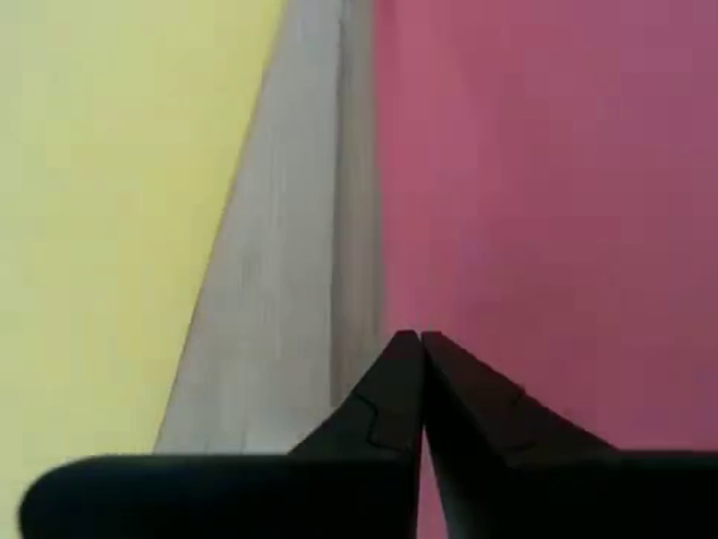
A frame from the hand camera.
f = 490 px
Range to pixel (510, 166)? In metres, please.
0.131 metres
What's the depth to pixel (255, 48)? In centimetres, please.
15.3 centimetres
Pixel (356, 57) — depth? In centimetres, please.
14.2 centimetres
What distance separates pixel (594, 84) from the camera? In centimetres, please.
12.8 centimetres
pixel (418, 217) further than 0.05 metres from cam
yep
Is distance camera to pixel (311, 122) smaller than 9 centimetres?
nope
